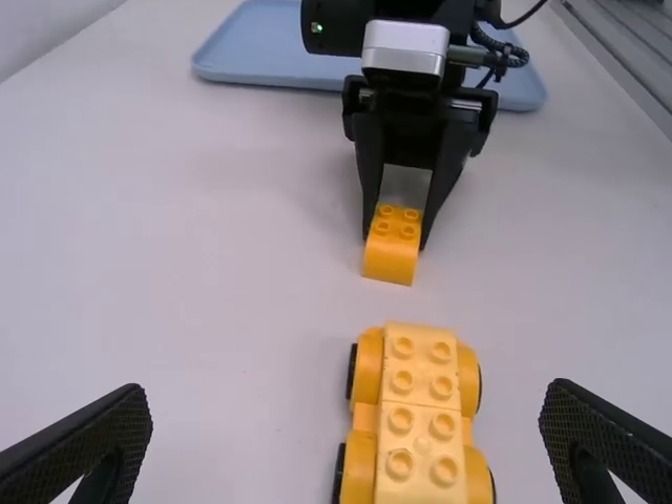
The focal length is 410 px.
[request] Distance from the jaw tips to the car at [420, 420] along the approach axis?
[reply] 4.4 cm
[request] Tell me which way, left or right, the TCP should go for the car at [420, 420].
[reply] right
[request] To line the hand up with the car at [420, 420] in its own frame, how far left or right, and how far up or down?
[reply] right by 2.9 cm / down by 5.4 cm
